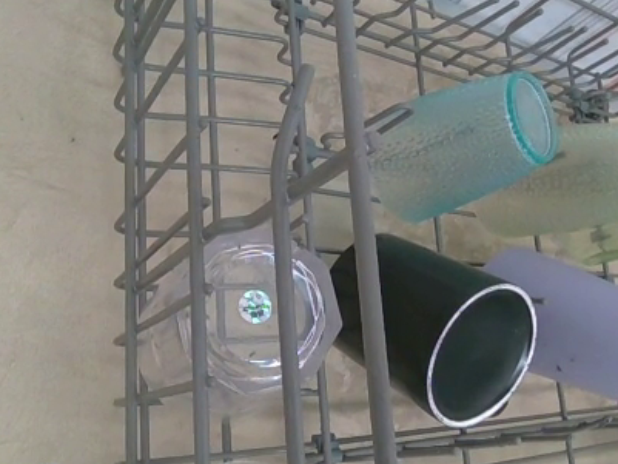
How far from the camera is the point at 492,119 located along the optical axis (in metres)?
0.327

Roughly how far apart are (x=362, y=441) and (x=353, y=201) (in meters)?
0.290

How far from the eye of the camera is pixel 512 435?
17.34 inches

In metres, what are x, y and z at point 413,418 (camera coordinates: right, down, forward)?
(0.074, 0.132, 0.412)

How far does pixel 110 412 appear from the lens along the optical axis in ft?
1.040

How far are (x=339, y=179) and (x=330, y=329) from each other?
21.4 centimetres

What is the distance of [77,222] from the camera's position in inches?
13.43

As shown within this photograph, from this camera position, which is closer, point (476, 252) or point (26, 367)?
point (26, 367)

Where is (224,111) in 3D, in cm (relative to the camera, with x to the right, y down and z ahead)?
(-5.5, -7.9, 41.1)

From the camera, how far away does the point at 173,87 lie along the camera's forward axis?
0.398 meters

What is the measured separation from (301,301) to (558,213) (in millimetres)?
234

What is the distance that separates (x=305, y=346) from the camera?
0.238 m

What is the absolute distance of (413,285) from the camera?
0.999ft

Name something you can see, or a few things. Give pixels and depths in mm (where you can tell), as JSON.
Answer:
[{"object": "rack wall", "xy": [356, 225]}, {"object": "clear tumbler", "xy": [256, 310]}, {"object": "black mug", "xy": [441, 326], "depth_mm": 278}]

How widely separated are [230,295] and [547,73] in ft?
1.569

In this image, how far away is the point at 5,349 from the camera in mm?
303

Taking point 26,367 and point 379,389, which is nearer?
point 379,389

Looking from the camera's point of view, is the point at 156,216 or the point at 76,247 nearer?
the point at 76,247
